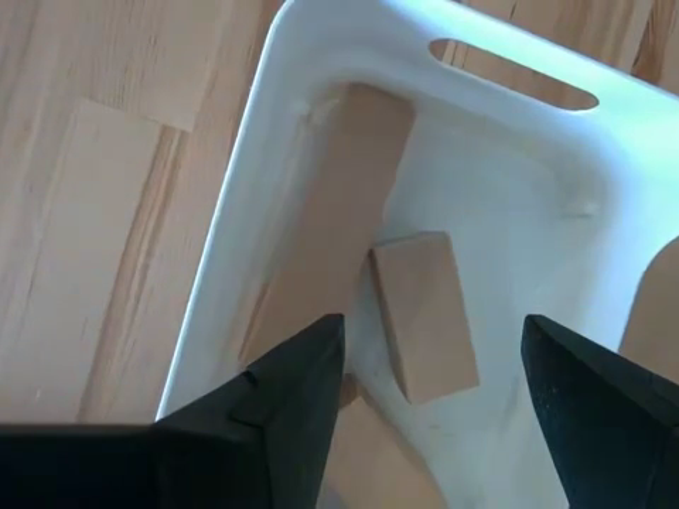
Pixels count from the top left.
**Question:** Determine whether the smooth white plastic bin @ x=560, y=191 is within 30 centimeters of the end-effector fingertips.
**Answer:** yes

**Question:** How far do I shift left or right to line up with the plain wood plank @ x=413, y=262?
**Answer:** 0.5 centimeters left

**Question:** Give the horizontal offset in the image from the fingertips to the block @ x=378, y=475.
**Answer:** 1.8 centimeters left

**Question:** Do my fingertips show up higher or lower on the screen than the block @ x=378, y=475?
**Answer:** higher

